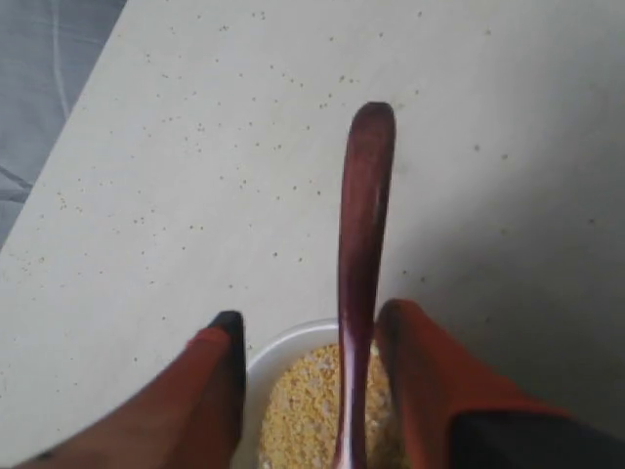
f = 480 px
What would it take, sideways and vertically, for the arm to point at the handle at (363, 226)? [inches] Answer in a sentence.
To aim the arm at the handle at (363, 226), jog it 0.5 inches right and 1.0 inches up.

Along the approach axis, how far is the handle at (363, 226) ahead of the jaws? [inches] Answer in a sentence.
The approach-axis offset between the TCP and the handle at (363, 226) is 0.7 inches.

